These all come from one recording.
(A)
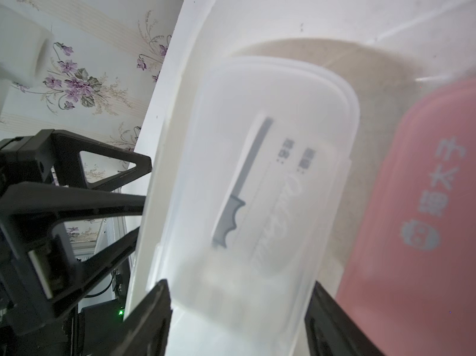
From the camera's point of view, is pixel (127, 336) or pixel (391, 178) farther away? pixel (391, 178)
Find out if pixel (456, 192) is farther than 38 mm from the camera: yes
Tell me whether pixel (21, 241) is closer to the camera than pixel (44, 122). yes
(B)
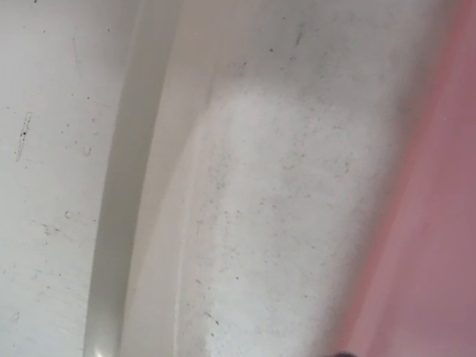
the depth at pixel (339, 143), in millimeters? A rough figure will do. about 179 mm
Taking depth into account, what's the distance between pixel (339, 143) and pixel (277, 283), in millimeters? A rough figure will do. about 53 mm
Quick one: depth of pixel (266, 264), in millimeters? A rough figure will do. about 187 mm
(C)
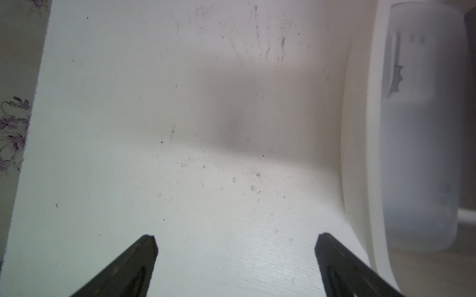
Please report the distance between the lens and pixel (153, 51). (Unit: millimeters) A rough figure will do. about 201 mm
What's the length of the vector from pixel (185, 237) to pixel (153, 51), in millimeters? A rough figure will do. about 208 mm
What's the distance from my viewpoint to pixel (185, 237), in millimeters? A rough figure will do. about 194 mm
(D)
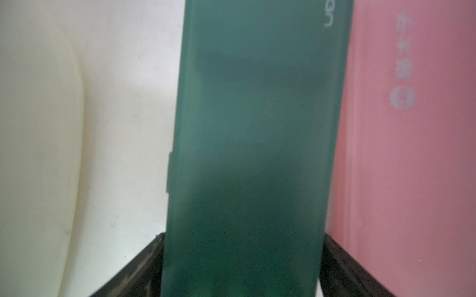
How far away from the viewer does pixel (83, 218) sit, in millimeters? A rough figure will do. about 97 mm
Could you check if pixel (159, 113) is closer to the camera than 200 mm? yes
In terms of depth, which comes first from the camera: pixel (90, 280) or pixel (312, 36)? pixel (312, 36)
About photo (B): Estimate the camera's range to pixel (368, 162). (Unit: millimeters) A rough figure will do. about 181 mm
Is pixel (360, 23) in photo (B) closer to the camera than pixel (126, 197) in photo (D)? no
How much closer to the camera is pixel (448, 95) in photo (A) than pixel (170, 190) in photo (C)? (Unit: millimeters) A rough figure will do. 112 mm
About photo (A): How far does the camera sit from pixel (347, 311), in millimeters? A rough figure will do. about 104 mm
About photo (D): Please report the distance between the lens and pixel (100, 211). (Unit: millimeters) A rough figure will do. about 96 mm
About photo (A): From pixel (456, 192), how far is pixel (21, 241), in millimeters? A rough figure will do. about 179 mm
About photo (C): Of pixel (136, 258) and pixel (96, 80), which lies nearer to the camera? pixel (136, 258)
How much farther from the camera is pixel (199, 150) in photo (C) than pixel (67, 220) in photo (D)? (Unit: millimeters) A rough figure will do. 98 mm
